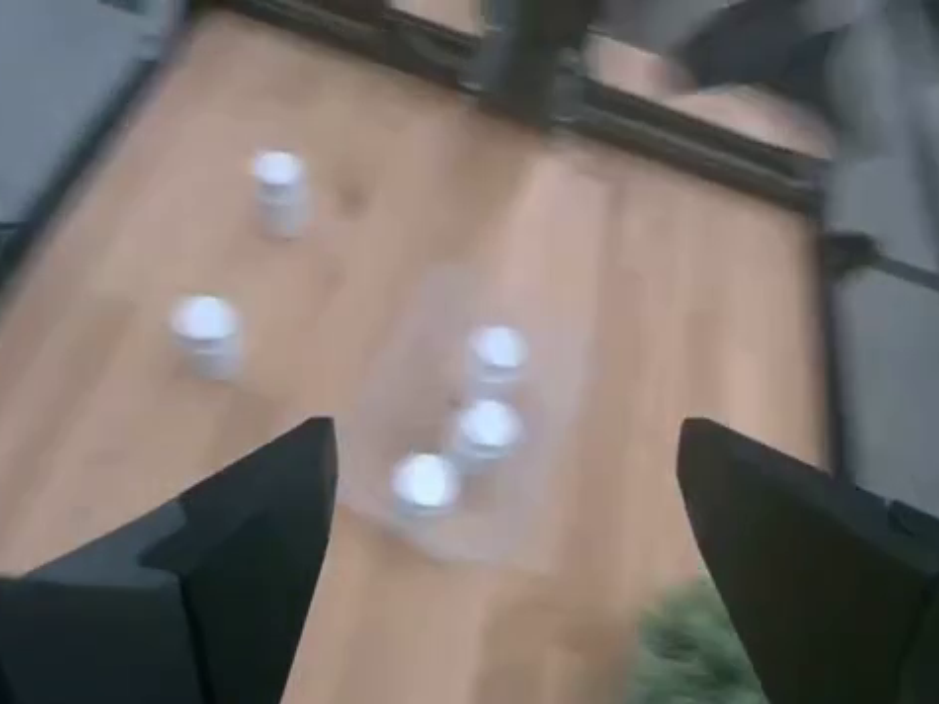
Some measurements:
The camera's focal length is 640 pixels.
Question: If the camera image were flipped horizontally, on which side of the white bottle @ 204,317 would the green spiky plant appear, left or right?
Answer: left

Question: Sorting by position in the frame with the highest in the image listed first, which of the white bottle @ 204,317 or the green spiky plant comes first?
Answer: the white bottle

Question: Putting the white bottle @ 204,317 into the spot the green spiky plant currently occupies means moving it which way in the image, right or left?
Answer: right

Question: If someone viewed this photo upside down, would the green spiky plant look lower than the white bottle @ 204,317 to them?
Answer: no

